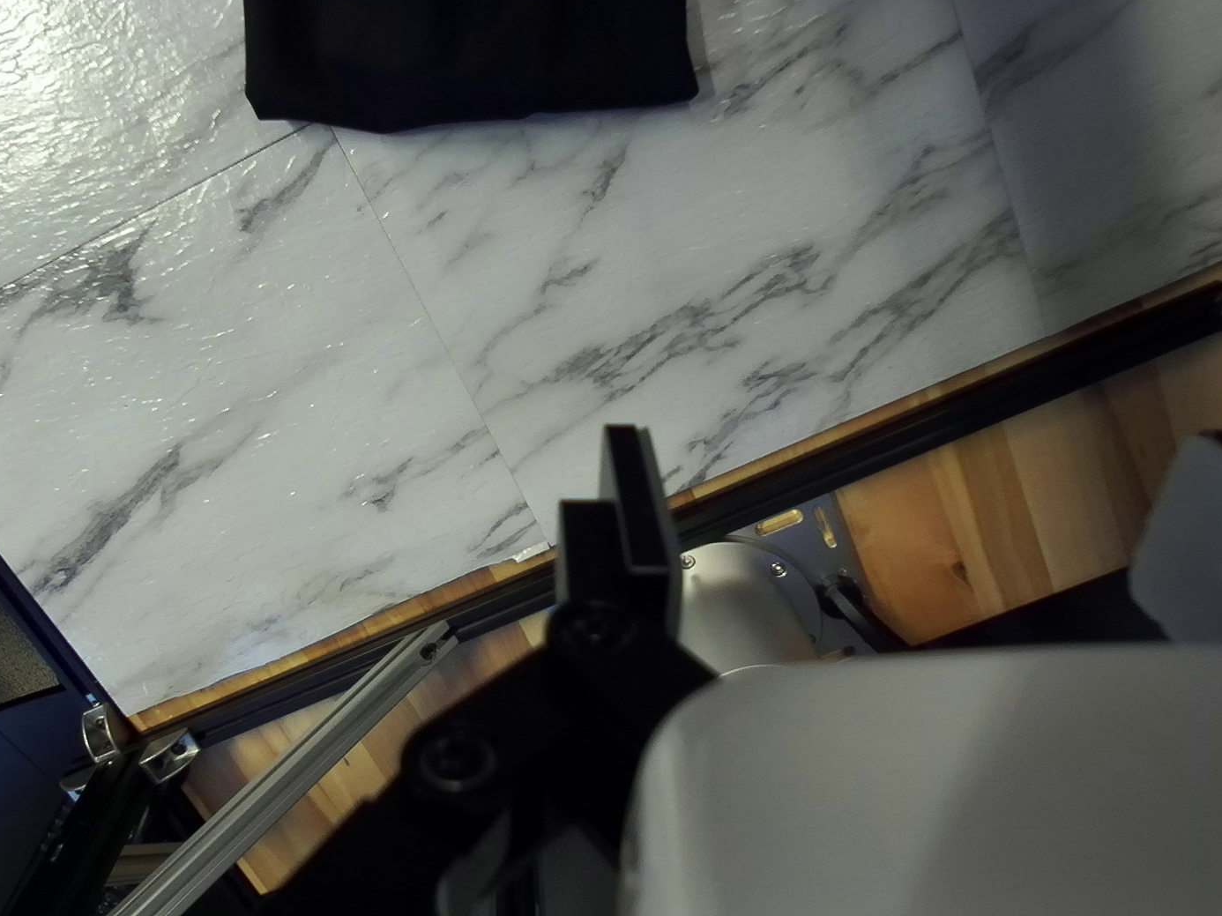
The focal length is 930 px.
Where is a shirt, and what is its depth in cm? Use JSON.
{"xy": [472, 38], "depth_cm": 44.5}
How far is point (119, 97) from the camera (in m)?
0.48
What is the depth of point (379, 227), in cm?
50.0
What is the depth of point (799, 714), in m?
0.07
